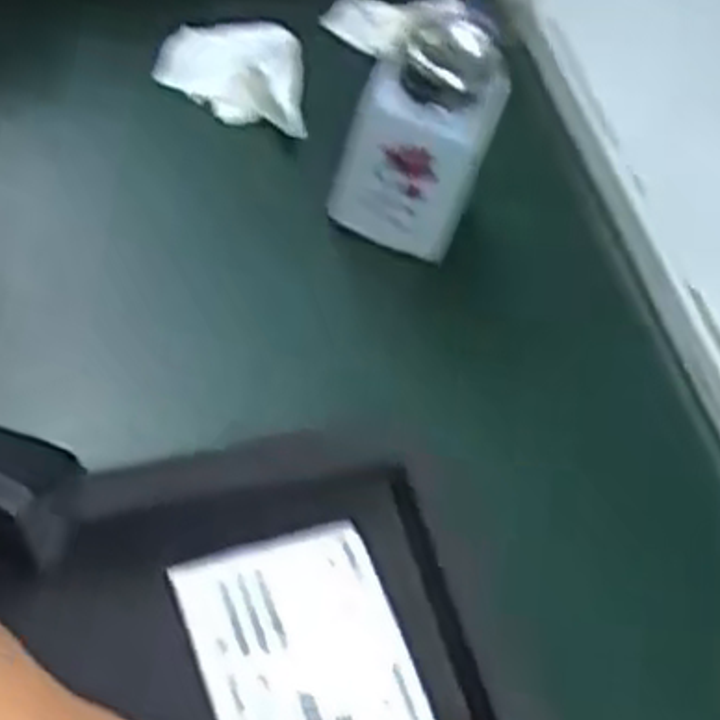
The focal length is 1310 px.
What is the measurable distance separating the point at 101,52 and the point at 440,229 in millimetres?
178

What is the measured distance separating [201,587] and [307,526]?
0.045 metres

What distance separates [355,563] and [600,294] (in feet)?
0.523

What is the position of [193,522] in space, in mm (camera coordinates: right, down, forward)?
(-59, 57, 465)

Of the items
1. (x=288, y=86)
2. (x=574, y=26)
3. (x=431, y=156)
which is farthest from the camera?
(x=574, y=26)

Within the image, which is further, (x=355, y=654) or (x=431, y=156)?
(x=431, y=156)

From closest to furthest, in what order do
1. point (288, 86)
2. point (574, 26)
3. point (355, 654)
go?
point (355, 654), point (288, 86), point (574, 26)

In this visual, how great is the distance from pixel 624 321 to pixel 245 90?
0.652 ft

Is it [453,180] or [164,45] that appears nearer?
[453,180]

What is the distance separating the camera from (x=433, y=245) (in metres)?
0.569

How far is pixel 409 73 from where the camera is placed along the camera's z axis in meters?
0.511

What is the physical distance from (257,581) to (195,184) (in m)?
0.201

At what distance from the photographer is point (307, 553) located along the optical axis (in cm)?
48.8

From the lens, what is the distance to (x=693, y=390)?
1.768 feet

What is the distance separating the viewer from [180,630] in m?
0.467

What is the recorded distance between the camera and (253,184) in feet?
1.939

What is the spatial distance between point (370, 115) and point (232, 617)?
206mm

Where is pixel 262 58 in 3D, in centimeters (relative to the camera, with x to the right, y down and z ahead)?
(-4.4, -13.9, 59.2)

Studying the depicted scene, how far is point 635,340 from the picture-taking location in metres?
0.547

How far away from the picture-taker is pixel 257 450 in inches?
18.11

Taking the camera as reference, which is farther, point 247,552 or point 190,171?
point 190,171

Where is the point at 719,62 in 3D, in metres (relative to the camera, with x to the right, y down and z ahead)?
(0.186, -0.155, 0.689)

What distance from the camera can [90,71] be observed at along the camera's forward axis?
0.588m
